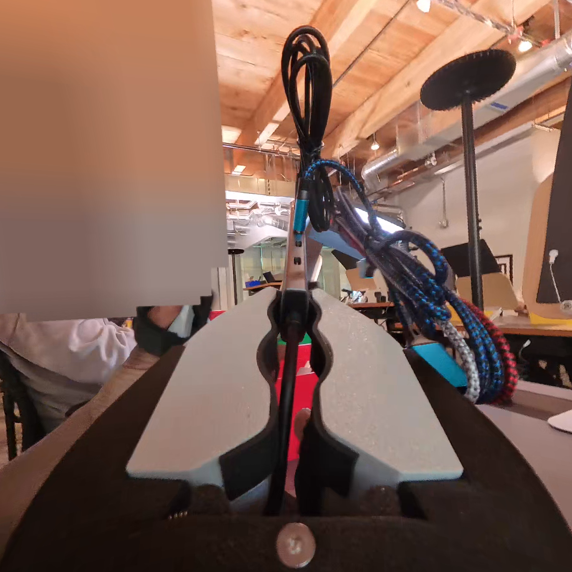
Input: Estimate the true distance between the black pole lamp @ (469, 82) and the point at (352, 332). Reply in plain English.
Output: ~1992 millimeters
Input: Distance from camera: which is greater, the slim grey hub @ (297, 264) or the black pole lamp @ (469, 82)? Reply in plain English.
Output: The black pole lamp lies farther out.
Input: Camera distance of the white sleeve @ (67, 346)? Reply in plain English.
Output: The white sleeve @ (67, 346) sits about 813 millimeters away.
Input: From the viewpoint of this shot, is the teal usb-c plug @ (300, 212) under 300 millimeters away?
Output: Yes.
